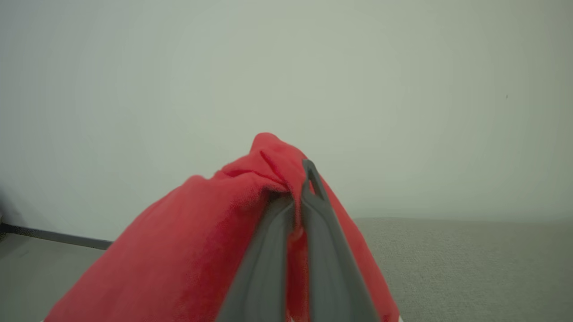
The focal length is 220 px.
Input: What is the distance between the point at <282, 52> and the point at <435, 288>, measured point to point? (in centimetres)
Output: 46.1 centimetres
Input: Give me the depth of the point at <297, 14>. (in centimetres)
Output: 42.1 centimetres
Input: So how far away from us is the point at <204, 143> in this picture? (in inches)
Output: 22.4 inches
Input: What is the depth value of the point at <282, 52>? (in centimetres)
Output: 45.3 centimetres
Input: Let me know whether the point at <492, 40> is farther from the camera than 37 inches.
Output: nope
